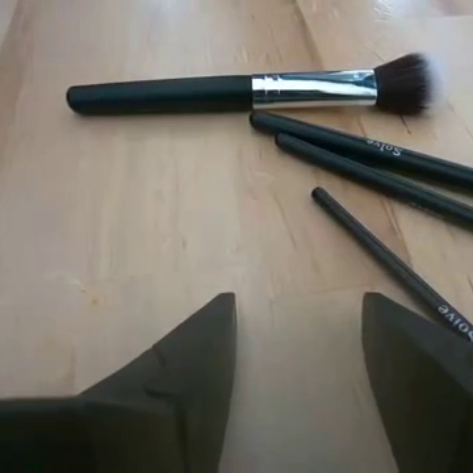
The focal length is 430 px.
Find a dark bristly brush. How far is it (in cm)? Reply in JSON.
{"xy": [398, 86], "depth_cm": 15.1}
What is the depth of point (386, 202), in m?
0.135
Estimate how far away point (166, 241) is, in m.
0.126
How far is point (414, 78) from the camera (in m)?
0.150
